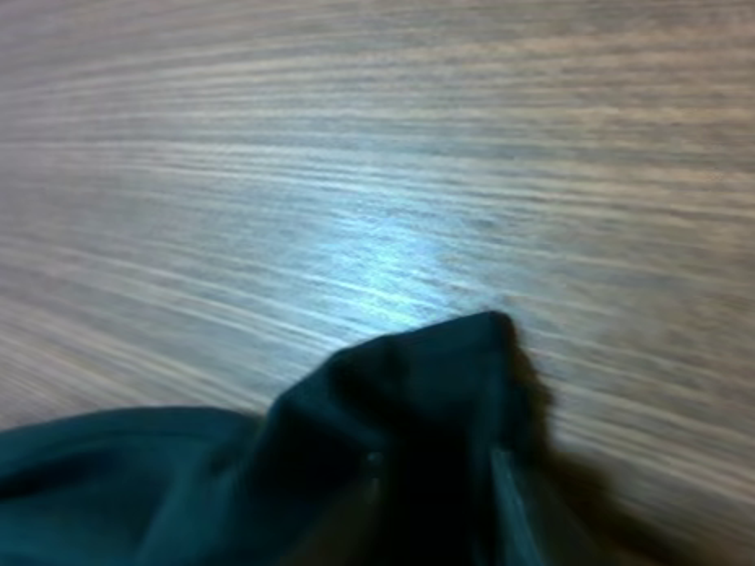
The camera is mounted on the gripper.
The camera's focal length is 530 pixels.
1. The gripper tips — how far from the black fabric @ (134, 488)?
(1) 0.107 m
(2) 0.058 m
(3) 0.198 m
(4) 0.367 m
(1) 0.107 m
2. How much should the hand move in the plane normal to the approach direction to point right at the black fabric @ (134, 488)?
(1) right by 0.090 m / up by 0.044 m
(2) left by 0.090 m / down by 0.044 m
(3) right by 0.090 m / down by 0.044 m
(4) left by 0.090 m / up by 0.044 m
(2) left by 0.090 m / down by 0.044 m
